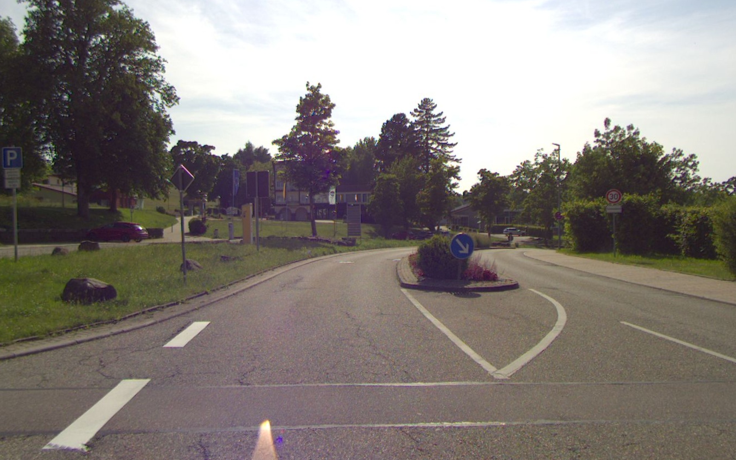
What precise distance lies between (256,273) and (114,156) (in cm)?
3537

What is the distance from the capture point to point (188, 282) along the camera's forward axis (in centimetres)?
1042

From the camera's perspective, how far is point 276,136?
112 feet

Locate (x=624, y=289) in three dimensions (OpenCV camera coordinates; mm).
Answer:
(5624, 1252, 12611)

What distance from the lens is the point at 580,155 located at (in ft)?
130

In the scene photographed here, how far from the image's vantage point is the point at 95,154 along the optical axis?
1615 inches

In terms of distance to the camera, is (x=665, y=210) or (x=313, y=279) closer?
(x=313, y=279)

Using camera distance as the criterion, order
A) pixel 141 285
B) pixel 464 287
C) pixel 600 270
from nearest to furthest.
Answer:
pixel 141 285 < pixel 464 287 < pixel 600 270

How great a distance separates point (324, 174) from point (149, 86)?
22565 millimetres

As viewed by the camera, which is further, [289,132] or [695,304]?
[289,132]

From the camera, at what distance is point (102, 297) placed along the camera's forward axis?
8.01 m

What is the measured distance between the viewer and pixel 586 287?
12.7 metres

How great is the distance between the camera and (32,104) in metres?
36.1

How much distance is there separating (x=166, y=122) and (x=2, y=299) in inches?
1688

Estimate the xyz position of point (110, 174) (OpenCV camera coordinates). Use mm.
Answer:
(-22748, -4670, 45484)

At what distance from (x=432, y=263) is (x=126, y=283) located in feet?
24.1

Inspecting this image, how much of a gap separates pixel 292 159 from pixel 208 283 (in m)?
23.3

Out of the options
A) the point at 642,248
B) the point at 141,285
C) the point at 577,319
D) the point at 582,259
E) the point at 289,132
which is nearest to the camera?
the point at 577,319

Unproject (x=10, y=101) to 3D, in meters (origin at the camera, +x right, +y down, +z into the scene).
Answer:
(-27.70, -9.60, 39.06)

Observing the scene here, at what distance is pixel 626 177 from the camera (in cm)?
3749

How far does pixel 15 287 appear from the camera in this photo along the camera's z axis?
776 cm

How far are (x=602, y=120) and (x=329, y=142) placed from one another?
62.3ft

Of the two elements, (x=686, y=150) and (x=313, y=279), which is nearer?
(x=313, y=279)
